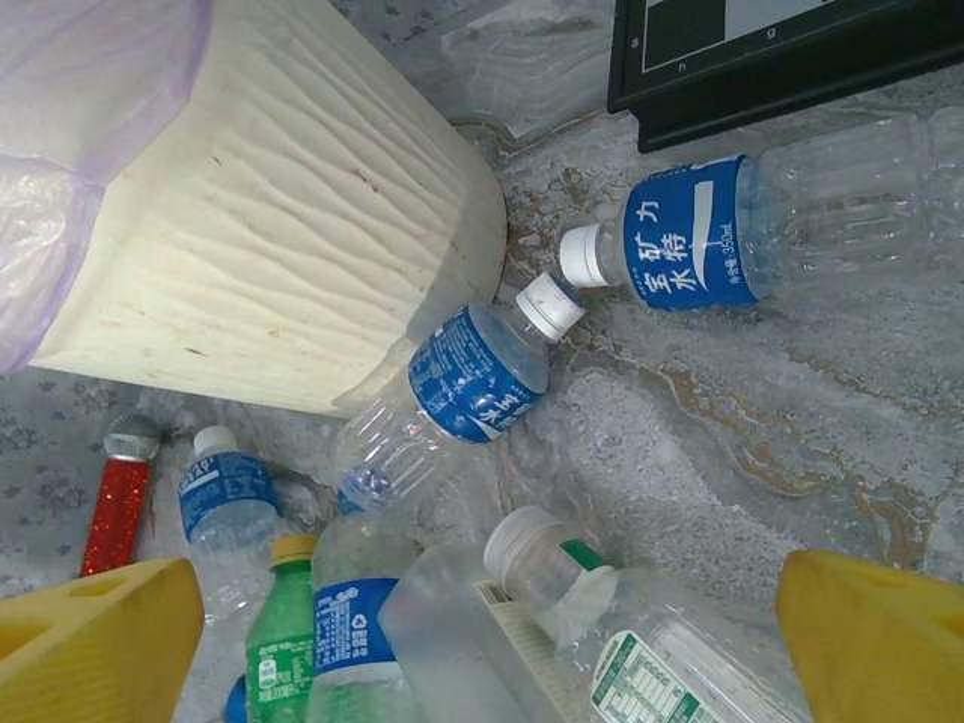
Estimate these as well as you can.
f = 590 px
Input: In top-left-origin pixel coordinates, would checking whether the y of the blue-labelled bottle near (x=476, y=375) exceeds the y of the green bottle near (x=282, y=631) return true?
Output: no
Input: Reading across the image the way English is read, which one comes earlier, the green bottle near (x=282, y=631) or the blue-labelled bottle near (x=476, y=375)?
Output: the green bottle
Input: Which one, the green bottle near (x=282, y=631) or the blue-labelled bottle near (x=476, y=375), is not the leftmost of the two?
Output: the blue-labelled bottle
